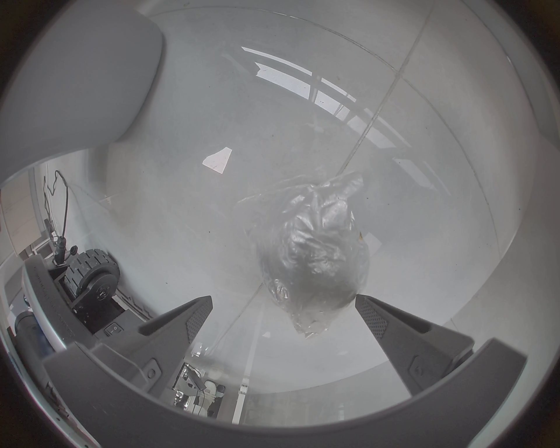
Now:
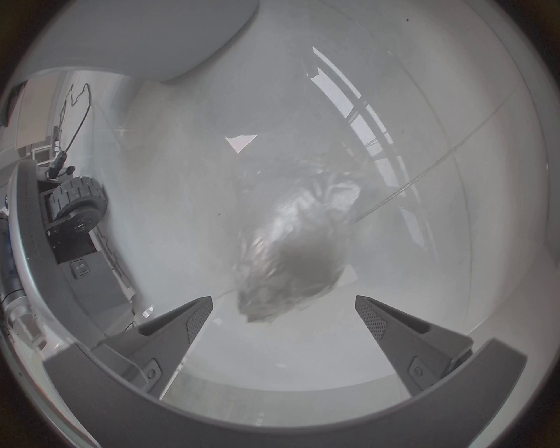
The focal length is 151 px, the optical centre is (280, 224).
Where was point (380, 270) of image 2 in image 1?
[400, 227]
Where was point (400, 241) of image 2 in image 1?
[407, 191]
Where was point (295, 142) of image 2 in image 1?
[267, 141]
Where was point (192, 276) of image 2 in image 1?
[227, 302]
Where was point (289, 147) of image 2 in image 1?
[264, 148]
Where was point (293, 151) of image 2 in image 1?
[269, 150]
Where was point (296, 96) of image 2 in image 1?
[250, 99]
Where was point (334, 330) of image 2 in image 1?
hidden
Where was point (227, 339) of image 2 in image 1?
[281, 349]
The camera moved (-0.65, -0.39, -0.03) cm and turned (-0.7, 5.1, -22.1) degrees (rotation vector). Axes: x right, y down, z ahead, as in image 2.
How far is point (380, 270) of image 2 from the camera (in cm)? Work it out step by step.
Same point in image 1: (400, 227)
Lens distortion: too large to triangulate
Estimated depth ≈ 14.7 cm
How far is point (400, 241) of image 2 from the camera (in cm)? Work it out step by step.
Same point in image 1: (407, 191)
Lens distortion: too large to triangulate
Estimated depth ≈ 13.2 cm
